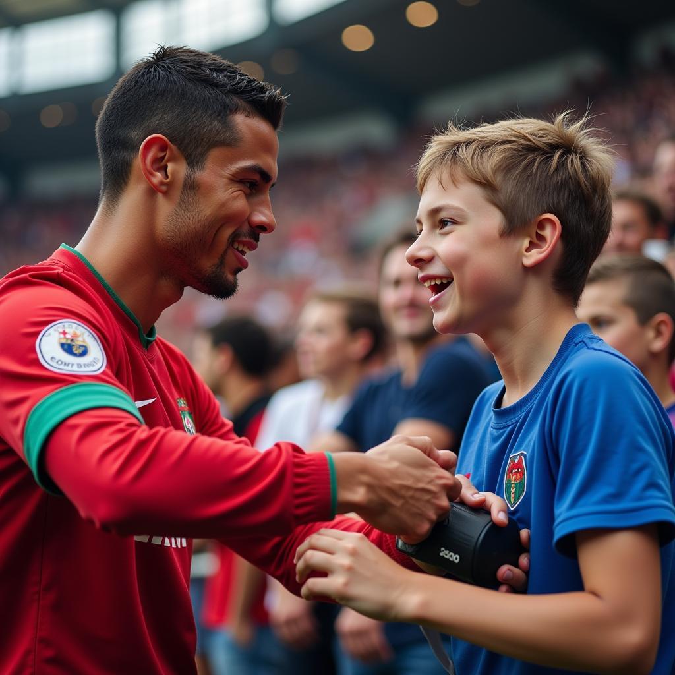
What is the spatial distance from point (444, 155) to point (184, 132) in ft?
2.25

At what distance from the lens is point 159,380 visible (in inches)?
87.1

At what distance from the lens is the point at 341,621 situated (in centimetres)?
355

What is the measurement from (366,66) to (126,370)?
16.8 metres

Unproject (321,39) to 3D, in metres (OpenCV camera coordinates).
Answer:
(-0.33, -6.10, 16.84)

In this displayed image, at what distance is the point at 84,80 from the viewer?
21.1 metres

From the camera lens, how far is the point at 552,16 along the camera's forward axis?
1391 centimetres

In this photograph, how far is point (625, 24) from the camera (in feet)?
46.1

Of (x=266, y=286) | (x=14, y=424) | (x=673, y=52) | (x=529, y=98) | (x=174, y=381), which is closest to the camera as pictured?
(x=14, y=424)

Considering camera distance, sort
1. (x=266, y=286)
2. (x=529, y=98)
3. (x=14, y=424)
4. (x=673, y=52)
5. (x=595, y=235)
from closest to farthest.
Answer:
(x=14, y=424) < (x=595, y=235) < (x=673, y=52) < (x=529, y=98) < (x=266, y=286)

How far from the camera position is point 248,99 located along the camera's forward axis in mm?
2275

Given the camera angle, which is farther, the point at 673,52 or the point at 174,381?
the point at 673,52

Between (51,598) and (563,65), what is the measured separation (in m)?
16.3

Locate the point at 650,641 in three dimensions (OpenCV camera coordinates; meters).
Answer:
(0.58, 0.56, 1.51)

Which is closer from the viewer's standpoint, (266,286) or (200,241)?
(200,241)

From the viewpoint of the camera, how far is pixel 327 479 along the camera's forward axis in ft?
5.50

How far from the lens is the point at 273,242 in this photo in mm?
20766

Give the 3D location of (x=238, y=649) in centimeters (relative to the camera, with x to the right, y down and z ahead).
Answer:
(-57, 179, 472)

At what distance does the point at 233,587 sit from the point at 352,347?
1.57 meters

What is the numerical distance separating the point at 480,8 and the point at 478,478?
1391cm

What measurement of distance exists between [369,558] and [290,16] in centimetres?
1705

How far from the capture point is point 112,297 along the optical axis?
212cm

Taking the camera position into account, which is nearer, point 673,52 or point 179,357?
point 179,357
